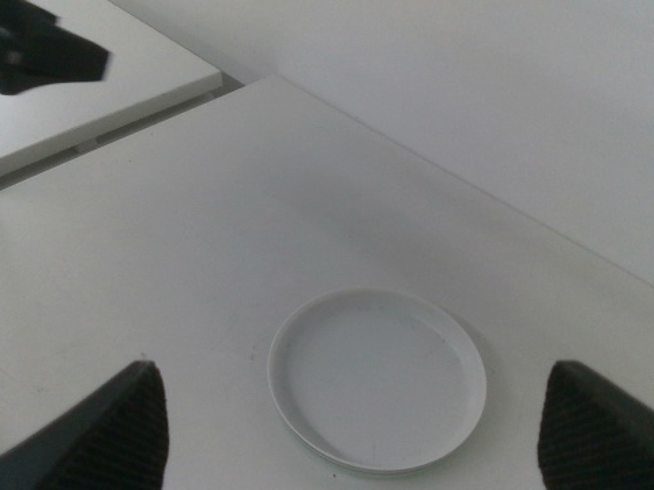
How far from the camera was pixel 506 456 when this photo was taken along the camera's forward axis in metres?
0.499

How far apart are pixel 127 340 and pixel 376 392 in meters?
0.231

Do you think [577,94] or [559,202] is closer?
[577,94]

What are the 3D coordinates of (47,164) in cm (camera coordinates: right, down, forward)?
(-36.0, -10.4, 78.7)

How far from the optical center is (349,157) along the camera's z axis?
31.02 inches

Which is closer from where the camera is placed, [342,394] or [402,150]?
[342,394]

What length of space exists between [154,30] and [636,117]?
75.3cm

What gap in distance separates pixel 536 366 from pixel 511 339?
3.4cm

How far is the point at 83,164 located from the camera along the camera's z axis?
0.747 m

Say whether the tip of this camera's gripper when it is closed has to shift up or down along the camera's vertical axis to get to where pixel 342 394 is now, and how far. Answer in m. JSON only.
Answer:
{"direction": "down", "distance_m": 0.095}

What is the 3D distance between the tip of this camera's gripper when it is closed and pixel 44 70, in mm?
314

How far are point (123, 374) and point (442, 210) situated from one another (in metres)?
0.638

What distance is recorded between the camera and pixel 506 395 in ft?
1.777

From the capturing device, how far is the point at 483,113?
0.695 m

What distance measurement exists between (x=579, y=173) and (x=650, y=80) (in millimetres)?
119

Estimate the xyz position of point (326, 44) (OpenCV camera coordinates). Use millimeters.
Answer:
(-1, -267, 822)

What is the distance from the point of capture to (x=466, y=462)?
494mm

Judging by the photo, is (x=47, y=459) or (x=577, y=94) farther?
(x=577, y=94)

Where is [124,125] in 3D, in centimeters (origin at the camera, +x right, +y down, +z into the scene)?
(-28.1, -16.6, 85.3)

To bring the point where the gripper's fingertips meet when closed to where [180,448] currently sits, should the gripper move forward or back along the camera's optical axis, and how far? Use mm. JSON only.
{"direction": "forward", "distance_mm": 369}

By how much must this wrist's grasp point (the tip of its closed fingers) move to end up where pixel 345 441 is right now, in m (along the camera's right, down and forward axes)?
(0.010, 0.126, 0.377)

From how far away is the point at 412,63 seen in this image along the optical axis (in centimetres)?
73.3

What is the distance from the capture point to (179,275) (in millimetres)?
622

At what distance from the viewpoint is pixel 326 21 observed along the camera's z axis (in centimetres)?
80.2

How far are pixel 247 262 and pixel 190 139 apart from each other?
239 millimetres

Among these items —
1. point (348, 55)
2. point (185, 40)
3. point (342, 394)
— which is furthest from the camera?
point (185, 40)

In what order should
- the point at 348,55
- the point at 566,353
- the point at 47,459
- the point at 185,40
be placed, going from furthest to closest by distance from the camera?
the point at 185,40 → the point at 348,55 → the point at 566,353 → the point at 47,459
